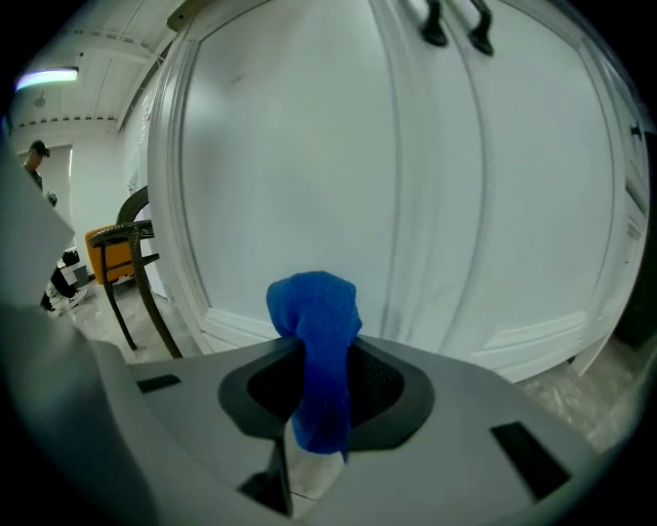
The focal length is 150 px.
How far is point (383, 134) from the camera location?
7.0 cm

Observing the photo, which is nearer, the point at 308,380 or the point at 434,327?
the point at 308,380

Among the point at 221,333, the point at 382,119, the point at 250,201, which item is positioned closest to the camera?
the point at 382,119

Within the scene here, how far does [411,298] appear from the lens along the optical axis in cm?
10.0

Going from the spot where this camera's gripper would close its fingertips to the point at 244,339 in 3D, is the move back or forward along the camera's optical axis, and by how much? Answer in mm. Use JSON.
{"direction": "forward", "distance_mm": 55}

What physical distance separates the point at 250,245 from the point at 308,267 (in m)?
0.050

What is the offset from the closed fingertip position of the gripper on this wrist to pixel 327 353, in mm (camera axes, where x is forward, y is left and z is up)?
(-29, -6, 1)

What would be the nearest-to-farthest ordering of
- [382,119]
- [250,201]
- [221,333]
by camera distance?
[382,119] < [250,201] < [221,333]

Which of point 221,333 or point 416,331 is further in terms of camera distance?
point 221,333

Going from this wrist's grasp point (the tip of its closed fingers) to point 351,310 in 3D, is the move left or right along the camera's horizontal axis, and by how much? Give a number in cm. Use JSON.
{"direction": "right", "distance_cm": 1.9}

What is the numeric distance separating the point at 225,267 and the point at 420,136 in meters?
0.179

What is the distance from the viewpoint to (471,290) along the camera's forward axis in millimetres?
86

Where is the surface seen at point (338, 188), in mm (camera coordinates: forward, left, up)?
(87, -5, 42)

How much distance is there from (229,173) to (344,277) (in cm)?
11.8

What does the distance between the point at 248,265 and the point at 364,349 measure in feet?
0.355

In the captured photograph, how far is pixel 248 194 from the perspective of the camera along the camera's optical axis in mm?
100

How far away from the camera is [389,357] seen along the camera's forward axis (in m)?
0.065

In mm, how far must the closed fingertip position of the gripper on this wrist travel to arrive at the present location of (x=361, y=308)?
35

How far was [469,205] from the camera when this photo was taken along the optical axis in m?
0.071

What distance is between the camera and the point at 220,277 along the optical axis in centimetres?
13.6

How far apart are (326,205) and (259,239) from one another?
0.058m

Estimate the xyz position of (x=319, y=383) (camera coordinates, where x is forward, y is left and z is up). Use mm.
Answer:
(73, 6, -69)

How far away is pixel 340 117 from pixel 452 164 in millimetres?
70

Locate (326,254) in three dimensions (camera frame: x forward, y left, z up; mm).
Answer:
(103, 2, 4)

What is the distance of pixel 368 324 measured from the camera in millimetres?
115

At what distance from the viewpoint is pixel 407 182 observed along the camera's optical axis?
7.7 centimetres

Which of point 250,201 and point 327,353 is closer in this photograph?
point 327,353
